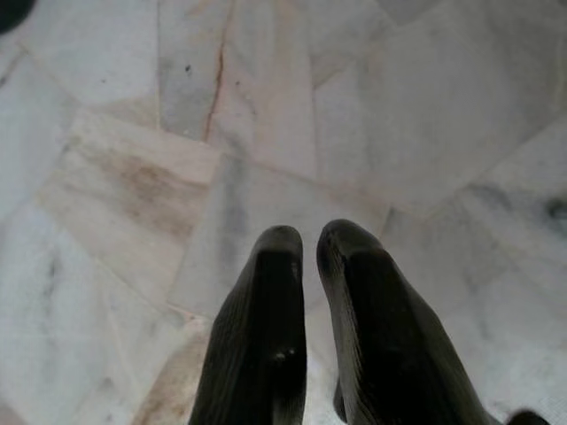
[request] So how far away from us is the spot at pixel 278,91 in this picture? A rough figure will do. Write numbers in words.
[reply] seven hundred seventy-nine millimetres
[request] Depth comparison between the spot at pixel 455,299 and the spot at pixel 26,211: which is farther?
[reply] the spot at pixel 26,211
[request] I want to know how far the spot at pixel 210,125 is from the camera. A rough figure will do. Write numbers in words.
[reply] seven hundred seventy-five millimetres
[request] Work out how far the spot at pixel 26,211 is from the spot at pixel 455,299. A rough figure will do. Write numbers in words.
[reply] nine hundred twenty-four millimetres
[request] Give the depth of the spot at pixel 54,88 relative to the camera. A rough figure will do. Write numbers in words.
[reply] eight hundred forty-two millimetres
